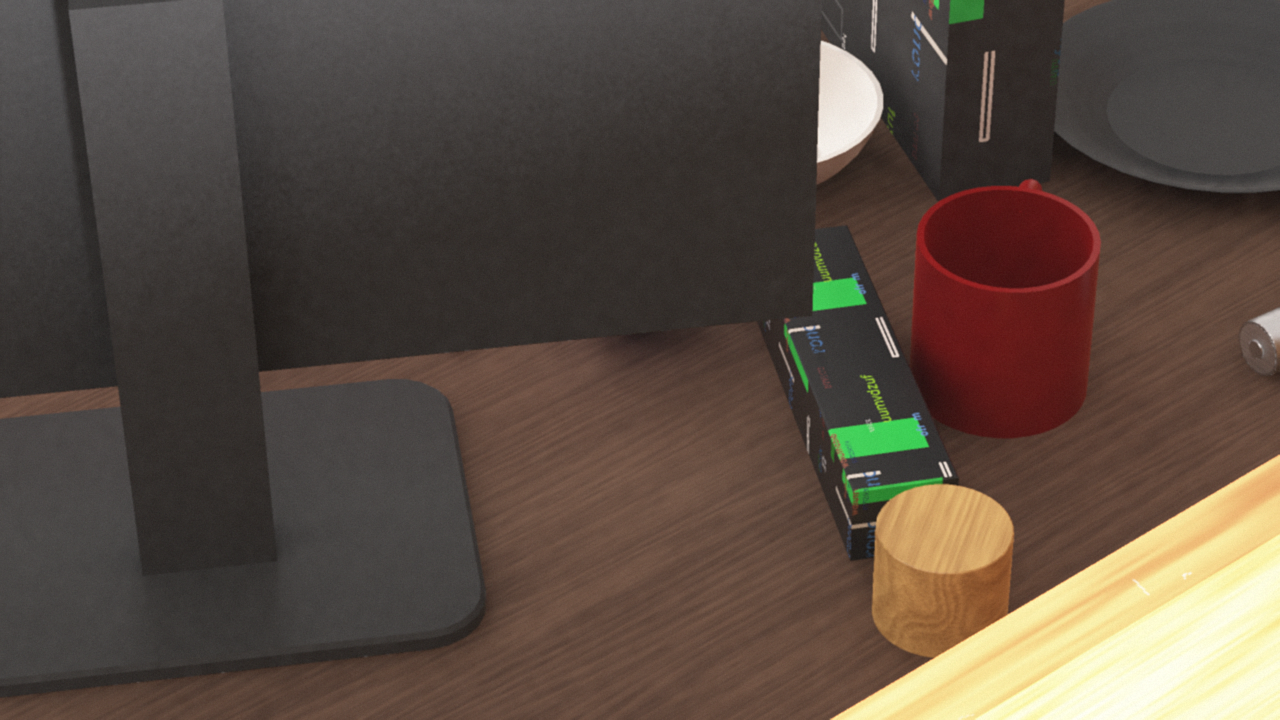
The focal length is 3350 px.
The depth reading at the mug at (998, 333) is 4.6 ft.
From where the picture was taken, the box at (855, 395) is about 4.6 ft away.
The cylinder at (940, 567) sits 4.3 ft from the camera.
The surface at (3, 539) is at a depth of 4.5 ft.
